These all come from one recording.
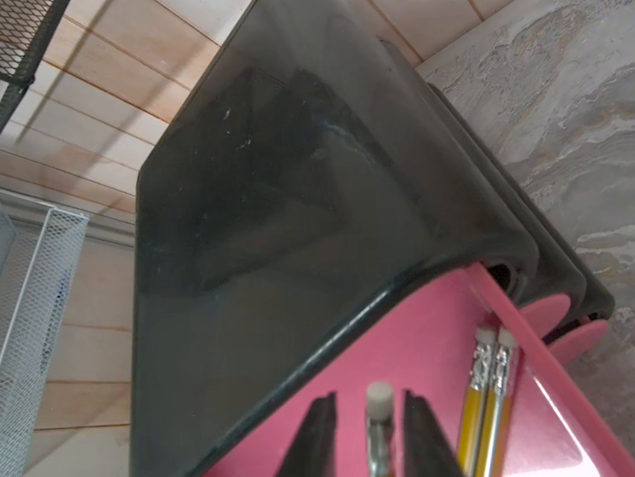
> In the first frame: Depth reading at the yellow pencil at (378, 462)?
80 mm
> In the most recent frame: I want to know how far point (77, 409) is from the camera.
627 mm
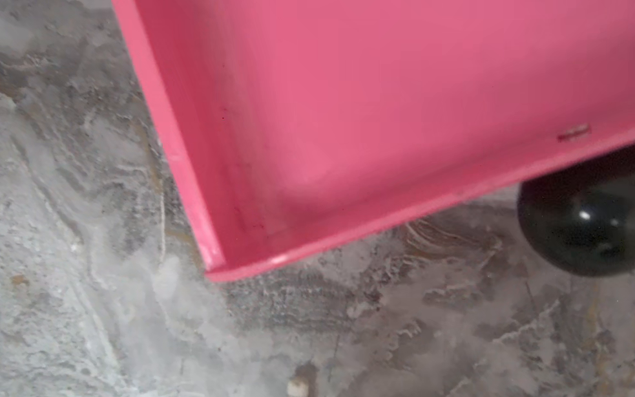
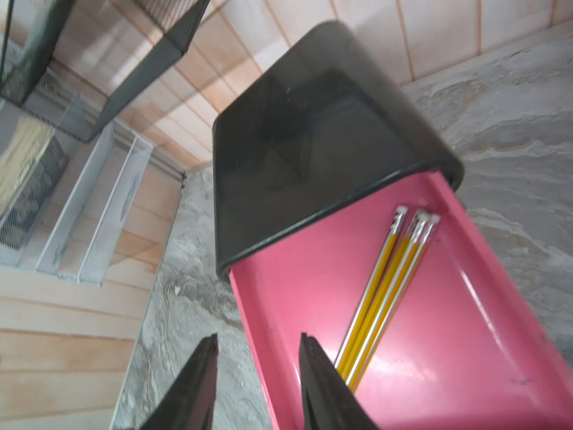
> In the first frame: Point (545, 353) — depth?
100 mm
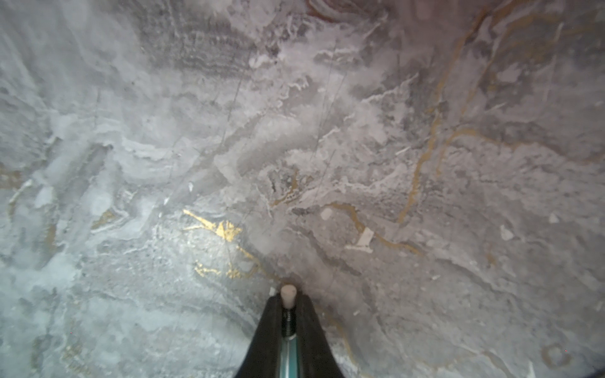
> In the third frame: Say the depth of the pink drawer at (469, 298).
170 mm
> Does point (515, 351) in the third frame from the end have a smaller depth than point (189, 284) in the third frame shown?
Yes
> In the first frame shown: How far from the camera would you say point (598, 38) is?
245 mm
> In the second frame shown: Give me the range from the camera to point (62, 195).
181 mm
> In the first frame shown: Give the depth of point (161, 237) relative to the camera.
231 mm
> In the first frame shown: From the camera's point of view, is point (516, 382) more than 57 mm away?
Yes
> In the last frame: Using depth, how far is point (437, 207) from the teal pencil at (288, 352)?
78 mm
